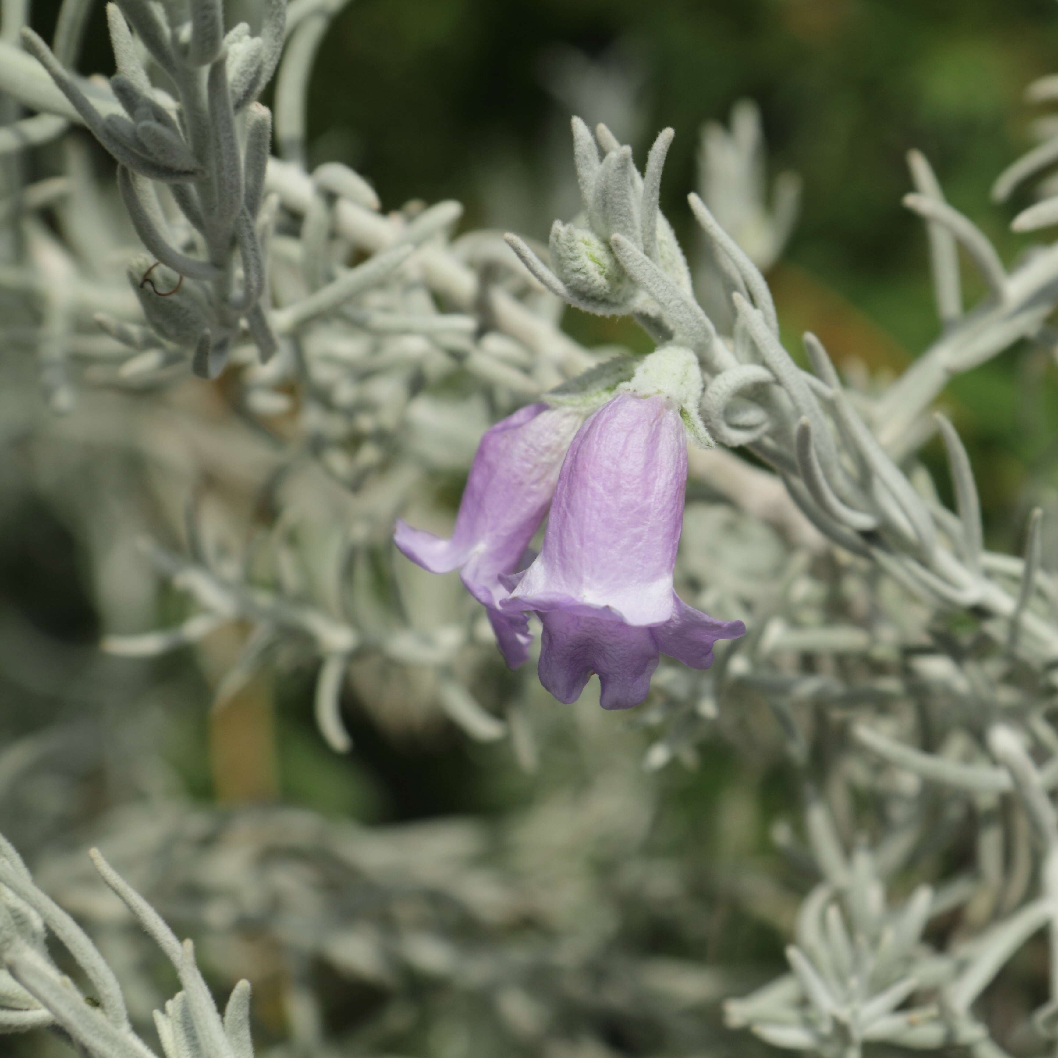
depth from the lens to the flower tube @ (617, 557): 5 inches.
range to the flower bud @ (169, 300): 5 inches.
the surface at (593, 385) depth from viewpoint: 5 inches.
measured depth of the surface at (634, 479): 5 inches.
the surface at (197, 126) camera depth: 4 inches.
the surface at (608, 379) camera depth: 5 inches.
